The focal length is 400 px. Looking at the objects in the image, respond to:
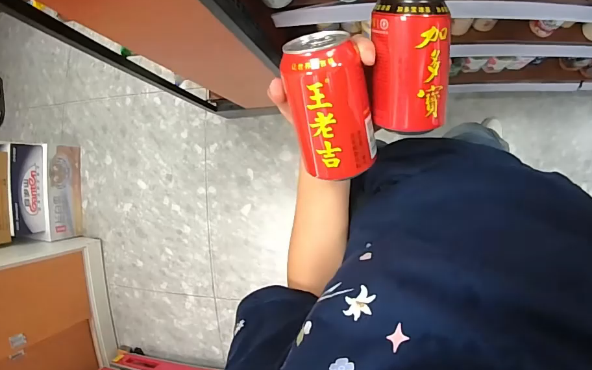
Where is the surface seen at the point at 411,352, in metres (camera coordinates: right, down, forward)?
(0.063, 0.100, 0.212)

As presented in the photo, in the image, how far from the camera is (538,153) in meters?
1.330

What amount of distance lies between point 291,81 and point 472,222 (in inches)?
6.86

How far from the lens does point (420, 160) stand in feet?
1.457

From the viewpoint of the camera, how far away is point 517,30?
861 mm

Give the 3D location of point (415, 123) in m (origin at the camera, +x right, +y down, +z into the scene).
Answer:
(0.097, -0.050, 0.311)

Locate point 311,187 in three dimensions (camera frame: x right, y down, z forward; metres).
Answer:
(0.016, 0.003, 0.414)

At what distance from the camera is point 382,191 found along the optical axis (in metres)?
0.420

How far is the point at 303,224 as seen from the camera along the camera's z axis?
0.427 metres

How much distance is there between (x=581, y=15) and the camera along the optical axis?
78.0cm

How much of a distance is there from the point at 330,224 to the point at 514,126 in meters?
1.231

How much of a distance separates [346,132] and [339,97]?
0.090 ft

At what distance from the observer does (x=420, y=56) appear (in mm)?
287

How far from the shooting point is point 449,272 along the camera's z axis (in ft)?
0.774

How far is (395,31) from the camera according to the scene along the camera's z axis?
280mm
